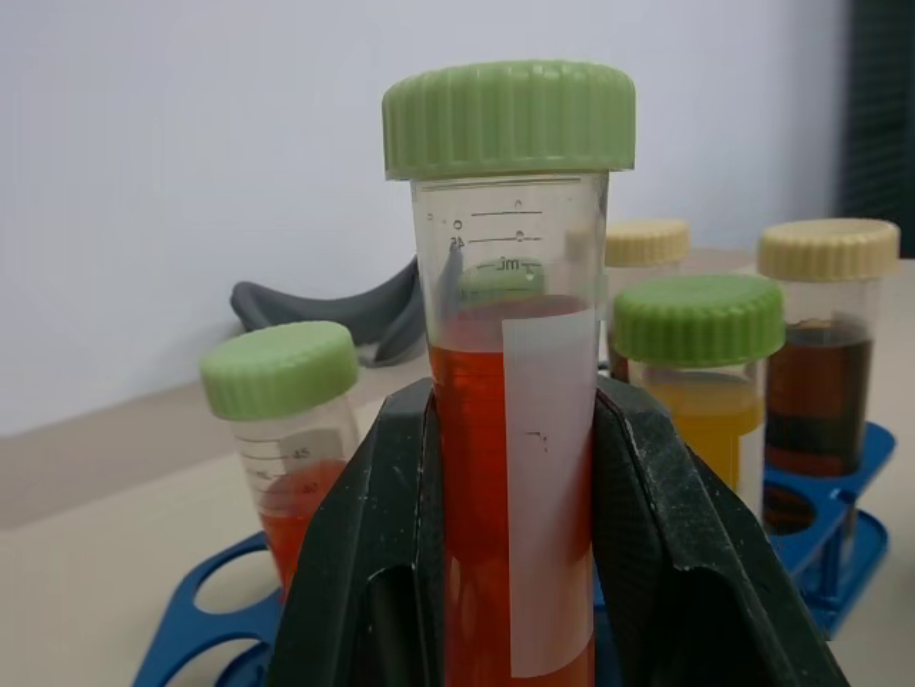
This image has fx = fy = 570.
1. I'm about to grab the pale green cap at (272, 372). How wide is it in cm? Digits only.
3.7
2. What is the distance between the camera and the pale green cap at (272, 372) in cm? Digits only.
12.6
